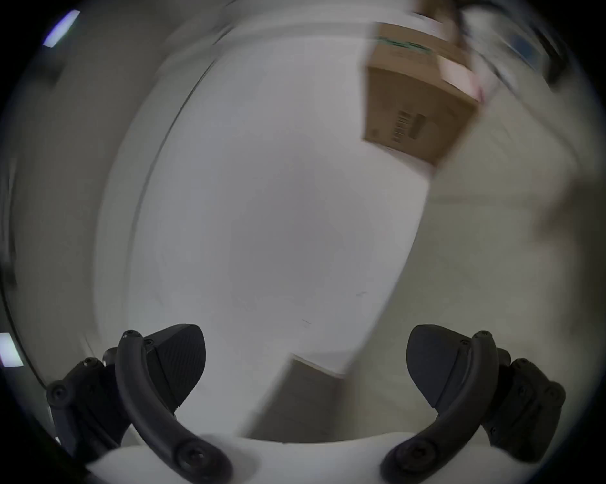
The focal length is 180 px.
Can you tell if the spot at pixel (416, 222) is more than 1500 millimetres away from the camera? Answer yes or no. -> No.
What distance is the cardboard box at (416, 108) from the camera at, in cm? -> 56.7
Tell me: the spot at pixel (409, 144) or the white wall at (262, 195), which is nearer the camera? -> spot at pixel (409, 144)
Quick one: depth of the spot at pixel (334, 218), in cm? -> 108.7
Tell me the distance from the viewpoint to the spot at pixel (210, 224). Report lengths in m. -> 1.292
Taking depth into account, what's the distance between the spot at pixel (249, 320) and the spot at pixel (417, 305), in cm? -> 107.8
